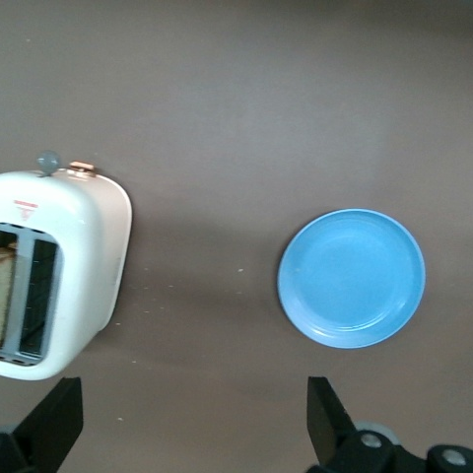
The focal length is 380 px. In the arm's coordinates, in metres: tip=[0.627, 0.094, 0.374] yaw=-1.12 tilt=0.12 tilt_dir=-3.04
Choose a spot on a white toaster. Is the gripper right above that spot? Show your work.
White toaster: pixel (90, 247)
Spot straight below the gripper: (223, 230)
Error right in the image ≈ -0.133 m
Error up in the image ≈ 0.010 m (measured parallel to the ground, though from here the point appears below the landing spot)
Image right, in the arm's axes = (cos(yaw), sin(yaw)) = (cos(-1.12), sin(-1.12)) = (0.436, -0.900)
Image up, in the arm's axes = (-sin(yaw), cos(yaw)) = (0.900, 0.436)
Move = error right * image right + error up * image up = -0.133 * (0.436, -0.900) + 0.010 * (0.900, 0.436) = (-0.049, 0.124) m
New position = tip + move = (0.627, 0.094) + (-0.049, 0.124) = (0.578, 0.218) m
Length of the move = sqrt((-0.049)^2 + 0.124^2) = 0.133 m
Lined up (within 0.02 m)? 0.133 >= 0.02, so no
